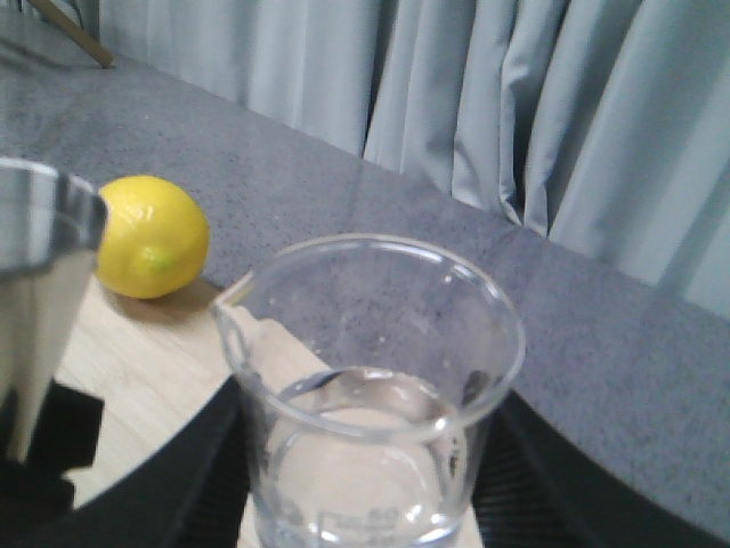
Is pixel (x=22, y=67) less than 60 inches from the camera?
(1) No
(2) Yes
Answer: (2) Yes
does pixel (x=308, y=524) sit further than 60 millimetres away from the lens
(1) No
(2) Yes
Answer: (2) Yes
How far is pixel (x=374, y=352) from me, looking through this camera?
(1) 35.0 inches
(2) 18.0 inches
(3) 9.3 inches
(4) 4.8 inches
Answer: (4) 4.8 inches
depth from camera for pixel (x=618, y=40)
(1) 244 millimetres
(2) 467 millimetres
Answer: (2) 467 millimetres
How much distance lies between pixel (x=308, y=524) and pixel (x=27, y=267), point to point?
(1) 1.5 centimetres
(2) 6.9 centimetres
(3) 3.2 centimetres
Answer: (2) 6.9 centimetres
